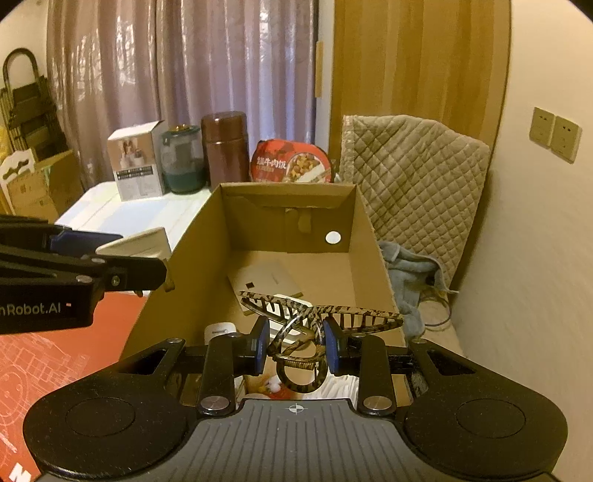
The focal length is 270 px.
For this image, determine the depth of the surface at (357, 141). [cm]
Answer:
59.9cm.
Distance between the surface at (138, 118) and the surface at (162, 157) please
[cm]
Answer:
112.6cm.
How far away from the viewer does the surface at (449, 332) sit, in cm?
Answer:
71.3cm.
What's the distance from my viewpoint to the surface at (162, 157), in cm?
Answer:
60.1cm.
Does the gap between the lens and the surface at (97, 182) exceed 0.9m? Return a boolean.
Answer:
True
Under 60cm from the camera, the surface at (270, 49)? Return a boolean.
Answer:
False
